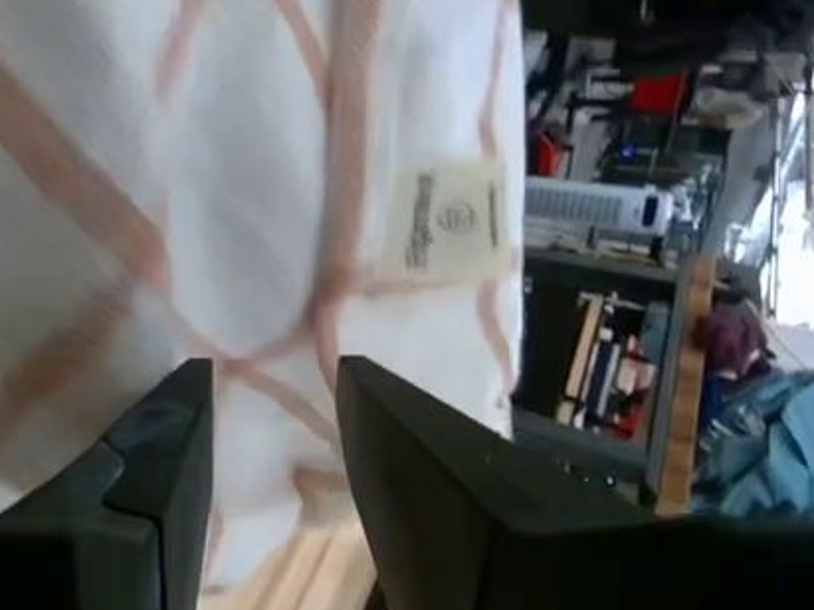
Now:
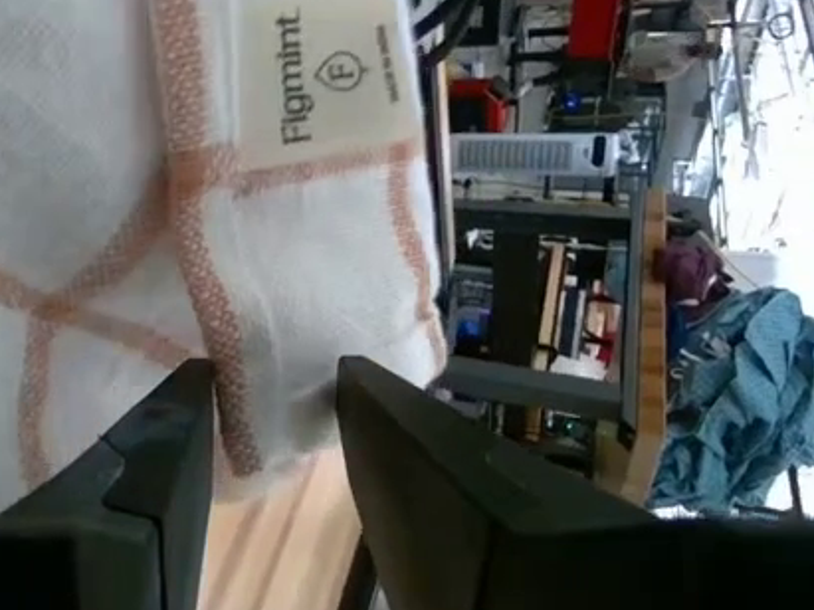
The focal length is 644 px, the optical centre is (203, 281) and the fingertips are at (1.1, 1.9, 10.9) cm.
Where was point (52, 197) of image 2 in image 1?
[260, 296]
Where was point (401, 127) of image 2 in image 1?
[497, 263]
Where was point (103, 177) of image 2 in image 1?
[293, 285]
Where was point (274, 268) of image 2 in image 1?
[387, 354]
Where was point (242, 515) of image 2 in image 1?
[282, 552]
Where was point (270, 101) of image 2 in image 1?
[402, 236]
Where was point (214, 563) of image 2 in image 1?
[260, 585]
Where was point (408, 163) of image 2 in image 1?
[502, 284]
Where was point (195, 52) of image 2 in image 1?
[359, 196]
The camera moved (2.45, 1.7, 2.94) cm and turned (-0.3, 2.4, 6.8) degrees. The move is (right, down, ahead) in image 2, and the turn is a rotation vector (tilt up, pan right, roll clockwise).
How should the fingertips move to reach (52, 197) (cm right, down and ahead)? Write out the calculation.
Same point in image 1: (260, 296)
Lens distortion: small
With the camera's turn undone = (260, 296) rotated by (0.3, -2.4, -6.8) degrees = (234, 287)
Disparity in x = 234 − 52 = 182 px
Pixels from centre = 234 − 203 = 31 px
Depth = (focal length × move right − pixels from centre × move ahead) / disparity = (644 × 2.45 − 31 × 2.94) / 182 = (1577.8 − 91.14) / 182 = 1486.66 / 182 = 8.2 cm
Right of the camera = (x − centre x) × depth / focal length = (52 − 203) × 8.2 / 644 = -1.9 cm
Down from the camera = (y − centre y) × depth / focal length = (197 − 281) × 8.2 / 644 = -1.1 cm
From the fingertips = (right, down, depth) − fingertips = (-1.9, -1.1, 8.2) − (1.1, 1.9, 10.9) = (-3.0, -3.0, -2.7) cm
If I closed now, would that point be between the fingertips? no
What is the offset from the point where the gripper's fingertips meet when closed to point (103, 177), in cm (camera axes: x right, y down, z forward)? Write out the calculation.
Same point in image 1: (293, 285)
Lens distortion: small
With the camera's turn undone = (293, 285) rotated by (0.3, -2.4, -6.8) degrees = (265, 273)
Disparity in x = 265 − 103 = 162 px
Pixels from centre = 265 − 203 = 62 px
Depth = (focal length × move right − pixels from centre × move ahead) / disparity = (644 × 2.45 − 62 × 2.94) / 162 = (1577.8 − 182.28) / 162 = 1395.52 / 162 = 8.6 cm
Right of the camera = (x − centre x) × depth / focal length = (103 − 203) × 8.6 / 644 = -1.3 cm
Down from the camera = (y − centre y) × depth / focal length = (177 − 281) × 8.6 / 644 = -1.4 cm
From the fingertips = (right, down, depth) − fingertips = (-1.3, -1.4, 8.6) − (1.1, 1.9, 10.9) = (-2.4, -3.3, -2.3) cm
If I closed now, would that point be between the fingertips? no
